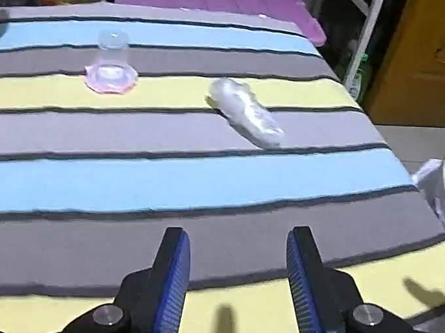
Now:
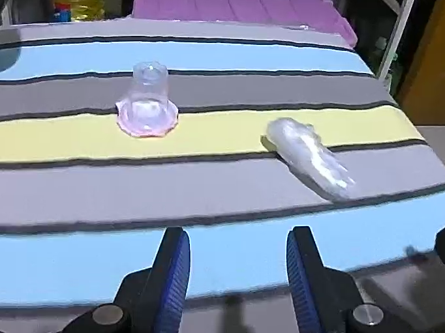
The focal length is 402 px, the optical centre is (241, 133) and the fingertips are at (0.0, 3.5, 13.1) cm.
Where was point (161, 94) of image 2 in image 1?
[123, 61]
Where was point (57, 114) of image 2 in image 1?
[35, 74]
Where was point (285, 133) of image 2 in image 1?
[223, 89]
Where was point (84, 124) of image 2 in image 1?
[57, 82]
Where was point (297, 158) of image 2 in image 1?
[233, 111]
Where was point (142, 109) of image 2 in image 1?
[107, 72]
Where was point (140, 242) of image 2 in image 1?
[95, 169]
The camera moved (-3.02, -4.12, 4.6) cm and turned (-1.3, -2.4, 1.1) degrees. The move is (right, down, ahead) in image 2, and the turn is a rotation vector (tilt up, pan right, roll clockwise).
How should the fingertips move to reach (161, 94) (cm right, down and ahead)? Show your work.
Match in image 1: (123, 61)
Lens distortion: too large to triangulate
Depth ≈ 28.3 cm
Right of the camera ≈ -5.8 cm
Down from the camera ≈ -2.8 cm
From the fingertips = (right, down, depth) − fingertips = (-5.8, -2.8, 28.3) − (0.0, 3.5, 13.1) = (-5.8, -6.3, 15.2) cm
Would the fingertips close on that exact spot? no
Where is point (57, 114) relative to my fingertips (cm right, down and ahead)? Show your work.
Match in image 1: (35, 74)
Lens distortion: too large to triangulate
Depth ≈ 28.0 cm
Right of the camera ≈ -13.9 cm
Down from the camera ≈ -1.5 cm
From the fingertips = (right, down, depth) − fingertips = (-13.9, -1.5, 28.0) − (0.0, 3.5, 13.1) = (-13.9, -5.0, 14.9) cm
Would the fingertips close on that exact spot? no
